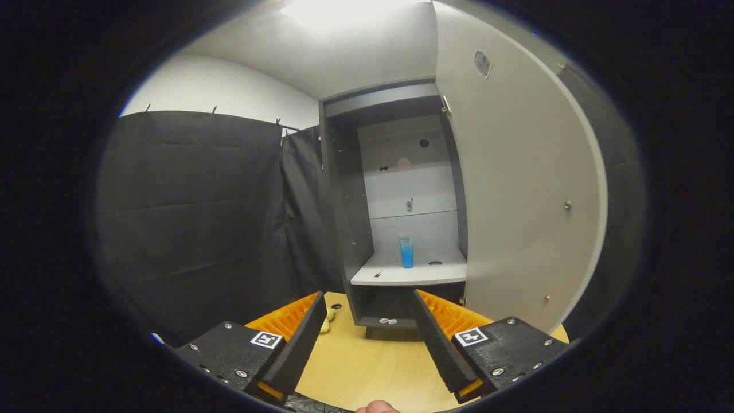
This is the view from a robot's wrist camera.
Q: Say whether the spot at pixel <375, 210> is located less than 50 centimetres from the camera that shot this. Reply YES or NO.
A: NO.
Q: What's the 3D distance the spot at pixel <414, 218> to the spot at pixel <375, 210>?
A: 16.0 centimetres.
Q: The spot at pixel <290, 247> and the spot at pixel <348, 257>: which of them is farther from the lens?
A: The spot at pixel <290, 247>.
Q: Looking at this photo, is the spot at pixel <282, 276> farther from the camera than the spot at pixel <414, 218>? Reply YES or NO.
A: YES.
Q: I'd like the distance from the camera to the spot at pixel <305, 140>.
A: 116.4 centimetres.
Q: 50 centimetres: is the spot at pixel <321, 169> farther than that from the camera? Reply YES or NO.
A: YES.
